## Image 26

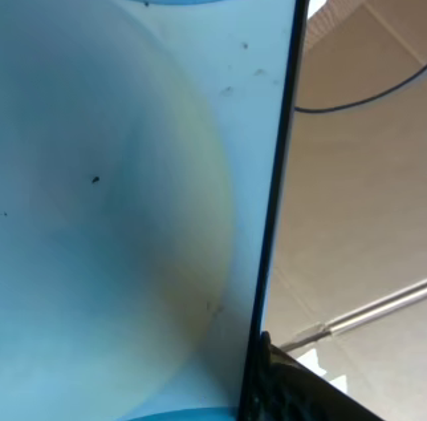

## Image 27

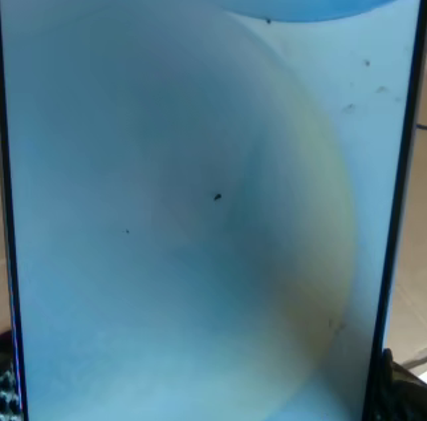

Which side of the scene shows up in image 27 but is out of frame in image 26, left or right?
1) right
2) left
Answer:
2
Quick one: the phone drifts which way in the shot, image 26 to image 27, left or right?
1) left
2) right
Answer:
2
